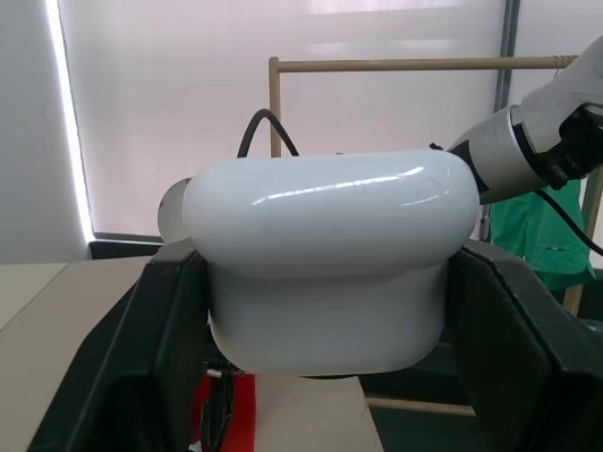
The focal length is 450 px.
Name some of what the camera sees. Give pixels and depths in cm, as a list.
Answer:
- case (331, 256): 7.9 cm

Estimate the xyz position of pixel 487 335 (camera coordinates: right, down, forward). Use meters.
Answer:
(0.031, 0.018, 0.076)

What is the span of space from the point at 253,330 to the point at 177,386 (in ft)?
0.082

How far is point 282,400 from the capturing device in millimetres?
338

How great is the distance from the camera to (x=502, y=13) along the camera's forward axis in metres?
1.041

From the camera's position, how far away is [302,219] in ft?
0.251

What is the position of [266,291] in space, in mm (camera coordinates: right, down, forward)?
(-7, 13, 89)

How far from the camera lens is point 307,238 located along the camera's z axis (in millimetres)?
77

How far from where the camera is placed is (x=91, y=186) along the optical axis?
127.9cm

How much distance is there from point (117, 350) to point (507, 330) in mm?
59

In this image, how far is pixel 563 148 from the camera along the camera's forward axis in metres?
0.299

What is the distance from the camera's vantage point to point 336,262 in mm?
80

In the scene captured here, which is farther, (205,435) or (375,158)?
(205,435)

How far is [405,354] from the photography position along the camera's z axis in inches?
3.65

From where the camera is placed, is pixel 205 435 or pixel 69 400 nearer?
pixel 69 400

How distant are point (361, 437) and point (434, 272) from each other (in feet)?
0.823

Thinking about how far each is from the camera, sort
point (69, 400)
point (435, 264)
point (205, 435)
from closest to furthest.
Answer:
point (69, 400), point (435, 264), point (205, 435)

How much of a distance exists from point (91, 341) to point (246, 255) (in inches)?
1.11
